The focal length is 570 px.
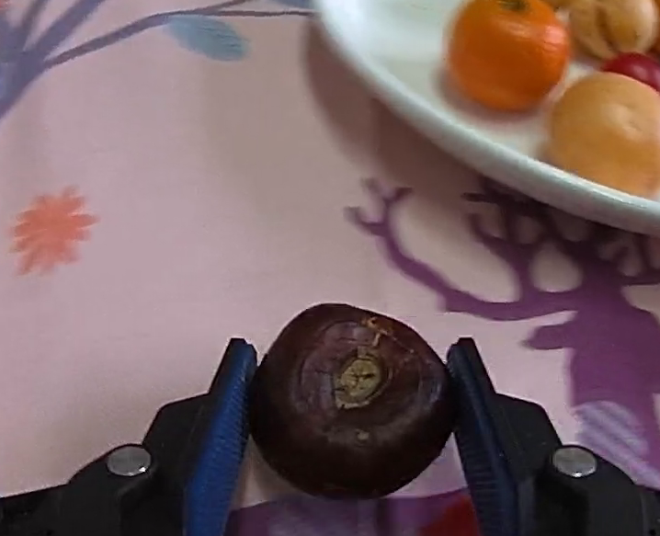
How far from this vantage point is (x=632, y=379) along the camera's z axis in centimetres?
14.0

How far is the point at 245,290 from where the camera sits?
158mm

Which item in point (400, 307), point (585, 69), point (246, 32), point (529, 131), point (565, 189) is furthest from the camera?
point (246, 32)

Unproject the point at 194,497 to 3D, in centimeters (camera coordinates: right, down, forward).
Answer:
(-1.9, 3.3, 7.5)

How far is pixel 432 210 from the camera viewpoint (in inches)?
6.83

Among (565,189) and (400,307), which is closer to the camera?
(565,189)

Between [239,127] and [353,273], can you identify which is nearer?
[353,273]

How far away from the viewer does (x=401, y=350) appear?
0.360ft

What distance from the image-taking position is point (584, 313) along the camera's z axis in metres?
0.152

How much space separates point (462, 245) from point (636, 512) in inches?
4.30

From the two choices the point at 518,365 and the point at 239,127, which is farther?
the point at 239,127

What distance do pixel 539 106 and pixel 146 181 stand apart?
0.460ft

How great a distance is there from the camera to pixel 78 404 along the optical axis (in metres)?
0.139

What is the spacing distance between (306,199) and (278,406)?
0.086m

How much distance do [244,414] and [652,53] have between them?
22.6 cm

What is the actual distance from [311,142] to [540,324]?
0.096m

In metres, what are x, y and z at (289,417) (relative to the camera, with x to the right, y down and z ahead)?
(-0.008, 0.028, 0.104)

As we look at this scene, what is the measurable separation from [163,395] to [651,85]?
0.183 metres

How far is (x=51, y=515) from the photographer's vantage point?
0.072 m

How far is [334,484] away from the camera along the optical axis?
0.103m

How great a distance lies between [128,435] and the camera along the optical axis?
13.5cm

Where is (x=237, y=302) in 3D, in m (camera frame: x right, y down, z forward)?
(-0.026, 0.010, 0.156)

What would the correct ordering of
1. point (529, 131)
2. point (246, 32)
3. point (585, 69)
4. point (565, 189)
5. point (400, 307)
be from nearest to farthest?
1. point (565, 189)
2. point (400, 307)
3. point (529, 131)
4. point (585, 69)
5. point (246, 32)
